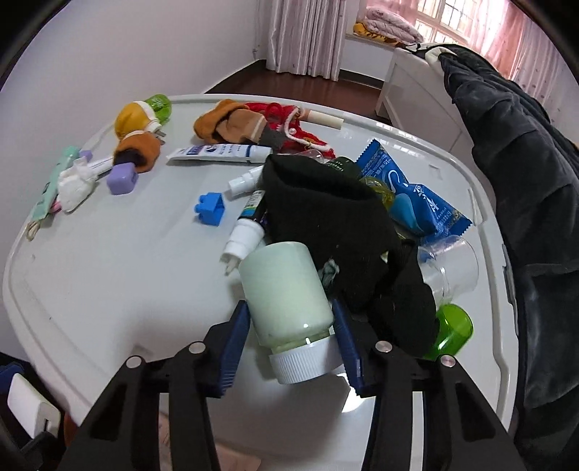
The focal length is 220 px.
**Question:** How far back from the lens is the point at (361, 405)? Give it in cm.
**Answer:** It's roughly 11.1 centimetres from the lens.

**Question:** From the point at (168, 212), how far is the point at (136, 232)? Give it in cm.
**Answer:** I'd say 3.5 centimetres.

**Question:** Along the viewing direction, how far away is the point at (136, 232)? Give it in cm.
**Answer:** The camera is 16.1 centimetres from the point at (136, 232).

